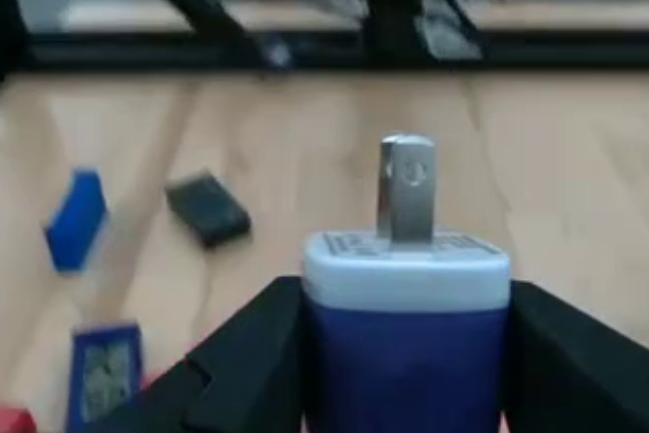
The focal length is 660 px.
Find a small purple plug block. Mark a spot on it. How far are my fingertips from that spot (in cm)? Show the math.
Where the fingertips would meet: at (397, 305), depth ≈ 10.9 cm
Small purple plug block: at (405, 370), depth ≈ 8.9 cm
Forward = object depth - fingertip depth = 8.9 - 10.9 = -2.0 cm
Right of the fingertips ≈ -0.1 cm
Down from the fingertips ≈ 0.6 cm
Distance = sqrt(forward^2 + right^2 + down^2) = sqrt((-2.0)^2 + (-0.1)^2 + 0.6^2) = 2.1 cm
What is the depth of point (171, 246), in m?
0.421
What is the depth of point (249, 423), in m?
0.063
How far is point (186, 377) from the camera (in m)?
0.070
